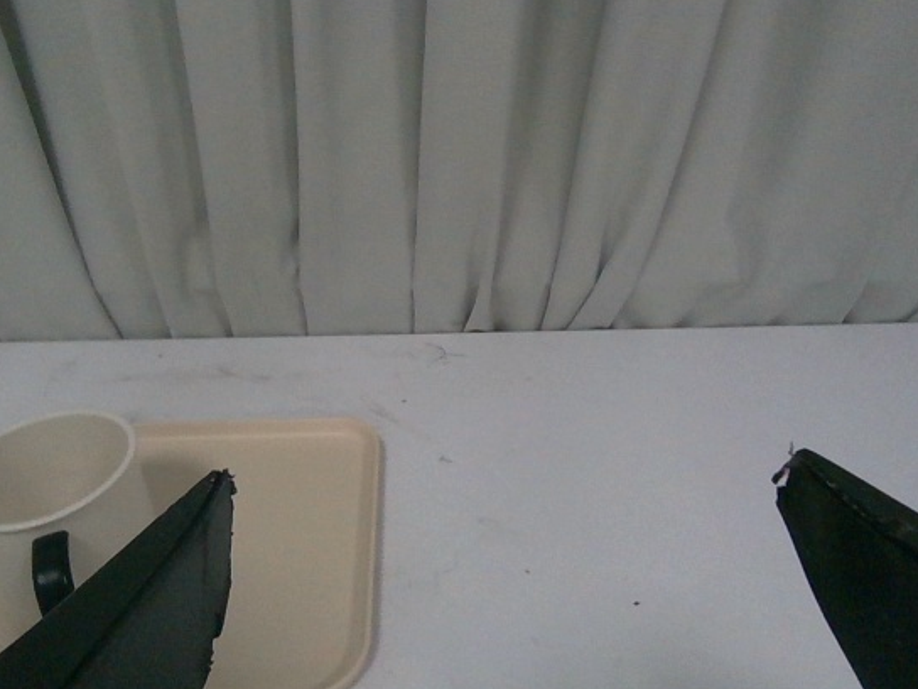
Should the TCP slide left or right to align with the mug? Left
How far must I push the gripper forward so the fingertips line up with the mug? Approximately 23 cm
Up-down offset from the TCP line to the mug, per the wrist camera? Down 22 cm
